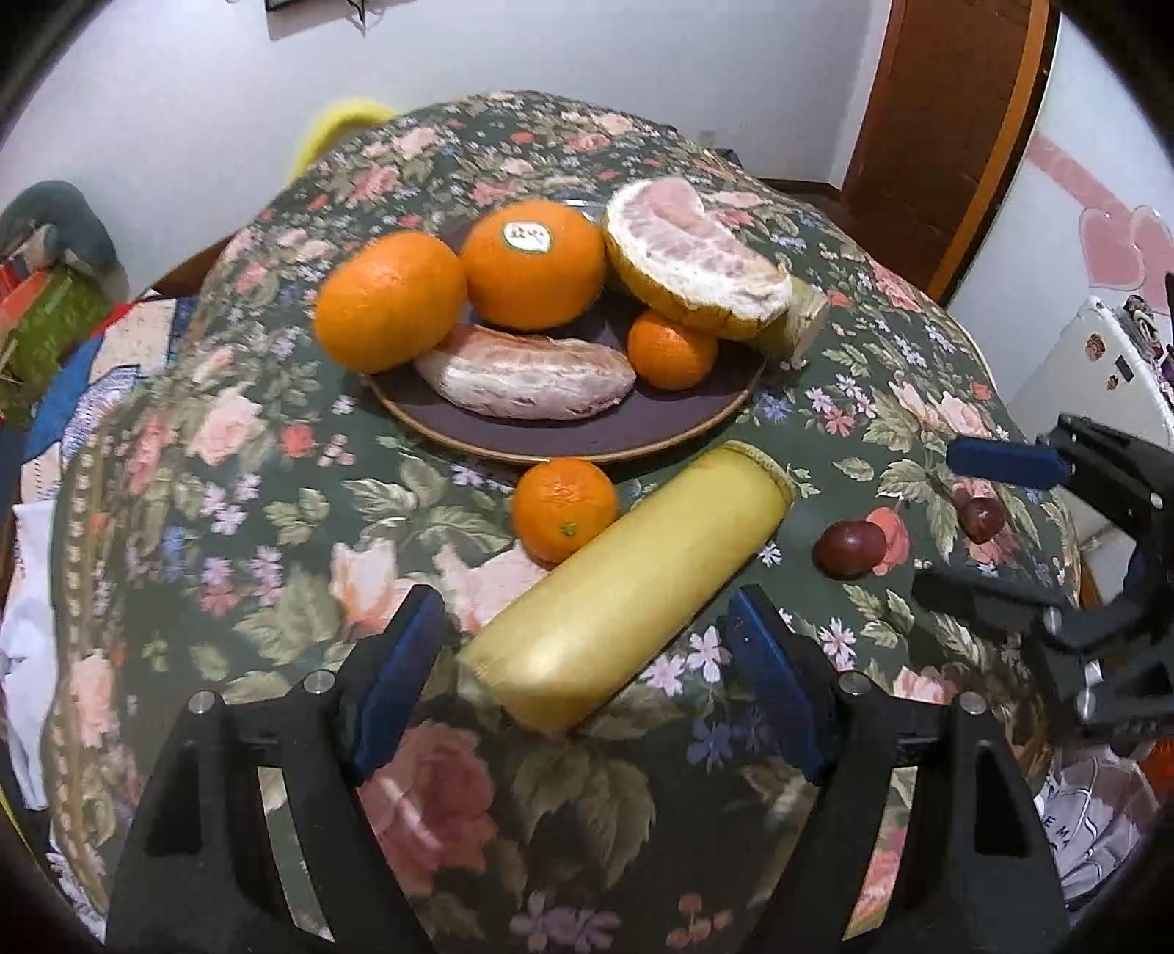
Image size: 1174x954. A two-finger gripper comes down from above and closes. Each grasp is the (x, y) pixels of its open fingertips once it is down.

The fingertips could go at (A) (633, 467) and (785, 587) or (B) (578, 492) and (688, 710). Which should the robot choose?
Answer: A

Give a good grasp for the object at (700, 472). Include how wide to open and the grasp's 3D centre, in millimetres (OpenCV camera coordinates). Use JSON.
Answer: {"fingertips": [[503, 568], [754, 614]], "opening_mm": 77, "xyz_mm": [12, 36, 128]}

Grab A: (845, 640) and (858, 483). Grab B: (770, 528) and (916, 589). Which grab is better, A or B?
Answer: A

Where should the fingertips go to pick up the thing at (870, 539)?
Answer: [[848, 506], [850, 605]]

